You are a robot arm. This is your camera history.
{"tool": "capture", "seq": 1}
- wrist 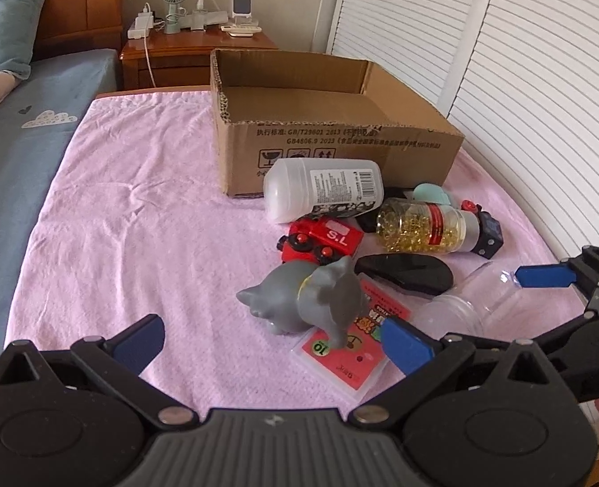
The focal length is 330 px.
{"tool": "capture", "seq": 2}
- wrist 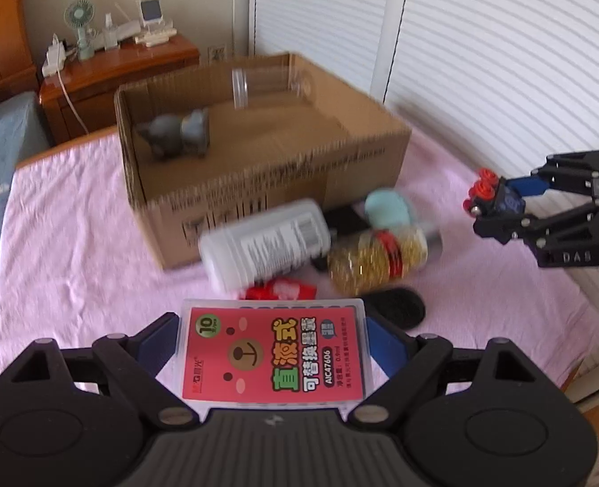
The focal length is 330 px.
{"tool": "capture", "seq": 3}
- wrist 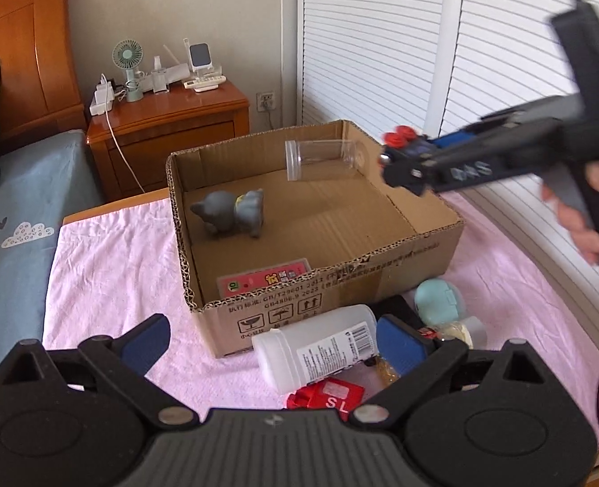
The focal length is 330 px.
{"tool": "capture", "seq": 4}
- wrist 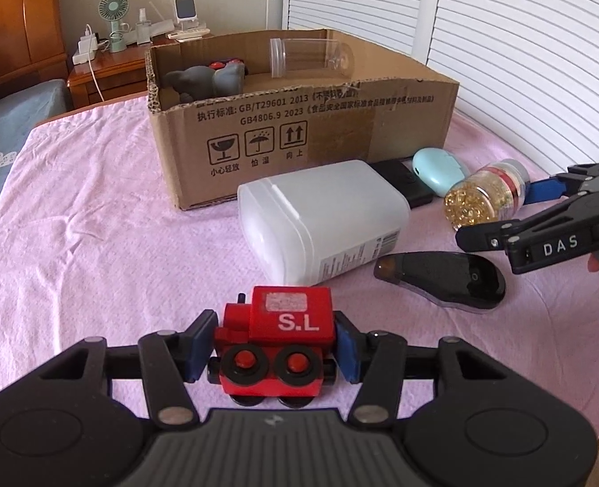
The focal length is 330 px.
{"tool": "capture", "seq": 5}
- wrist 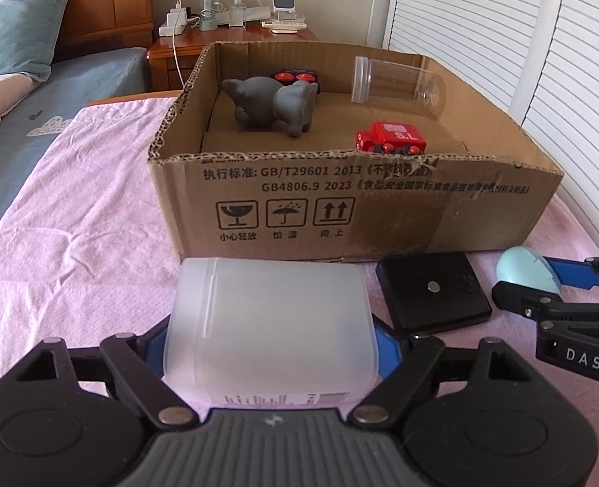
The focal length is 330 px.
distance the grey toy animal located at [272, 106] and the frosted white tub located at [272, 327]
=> Roughly 191 millimeters.
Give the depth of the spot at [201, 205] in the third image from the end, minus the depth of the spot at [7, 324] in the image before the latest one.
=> 182 millimeters.
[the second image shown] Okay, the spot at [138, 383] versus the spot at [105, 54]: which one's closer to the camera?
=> The spot at [138, 383].
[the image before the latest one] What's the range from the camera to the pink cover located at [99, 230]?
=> Roughly 199 millimeters.
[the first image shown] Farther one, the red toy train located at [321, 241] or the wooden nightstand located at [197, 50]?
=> The wooden nightstand.
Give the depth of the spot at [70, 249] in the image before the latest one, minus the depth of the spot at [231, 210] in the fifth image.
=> 28 millimeters.
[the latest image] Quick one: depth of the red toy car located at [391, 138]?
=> Roughly 221 millimeters.
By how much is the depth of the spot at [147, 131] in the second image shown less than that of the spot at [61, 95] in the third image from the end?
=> 449 millimeters.
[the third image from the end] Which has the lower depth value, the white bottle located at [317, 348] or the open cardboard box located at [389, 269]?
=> The white bottle.
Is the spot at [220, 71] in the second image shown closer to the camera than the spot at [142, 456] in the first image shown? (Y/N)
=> N.
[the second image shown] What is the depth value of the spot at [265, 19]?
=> Roughly 1030 millimeters.
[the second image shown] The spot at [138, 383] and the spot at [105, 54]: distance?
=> Roughly 1070 millimeters.
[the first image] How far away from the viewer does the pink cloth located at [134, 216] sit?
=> Roughly 253 millimeters.
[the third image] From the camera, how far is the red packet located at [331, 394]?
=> Roughly 219 millimeters.
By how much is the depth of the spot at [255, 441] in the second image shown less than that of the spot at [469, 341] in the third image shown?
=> 182 millimeters.
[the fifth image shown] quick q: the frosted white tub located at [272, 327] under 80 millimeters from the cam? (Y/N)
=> N.
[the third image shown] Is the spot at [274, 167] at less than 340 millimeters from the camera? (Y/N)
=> N.
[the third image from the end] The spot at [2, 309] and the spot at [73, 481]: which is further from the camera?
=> The spot at [2, 309].
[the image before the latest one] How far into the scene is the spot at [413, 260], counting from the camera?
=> Roughly 187 millimeters.
